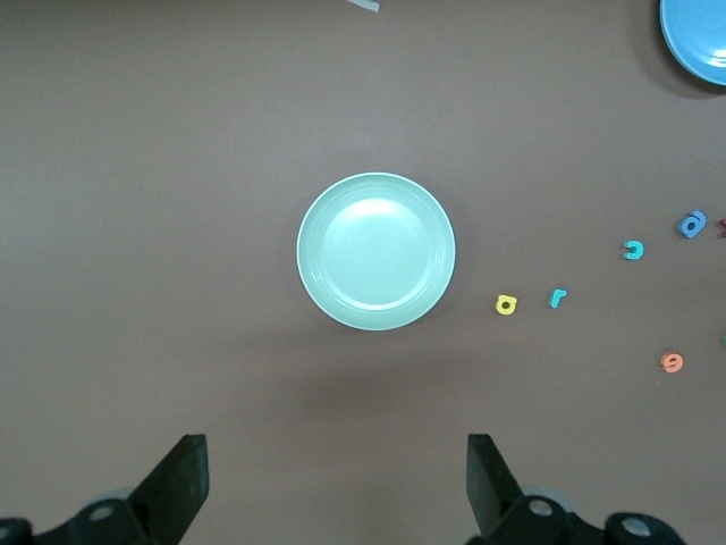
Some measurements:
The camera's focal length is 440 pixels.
* **point (191, 513) depth (from camera):** 135 millimetres
* **camera-to-point (293, 33) distance:** 539 millimetres
* **camera depth of point (273, 45):** 541 millimetres
* **point (301, 413) distance from lens:** 598 millimetres
* **point (273, 45) to point (191, 513) dist:** 546 millimetres
* **point (599, 19) depth:** 538 millimetres
